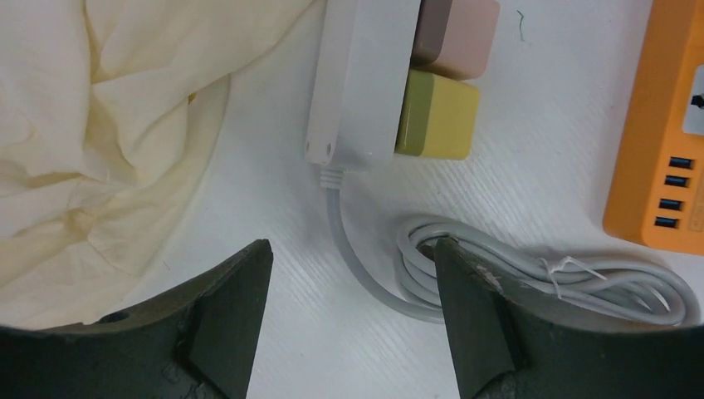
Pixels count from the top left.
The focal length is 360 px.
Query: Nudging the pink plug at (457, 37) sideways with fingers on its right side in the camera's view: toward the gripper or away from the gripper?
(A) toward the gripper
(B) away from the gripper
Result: (A)
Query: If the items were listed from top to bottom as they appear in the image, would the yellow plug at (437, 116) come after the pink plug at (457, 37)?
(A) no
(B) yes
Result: (B)
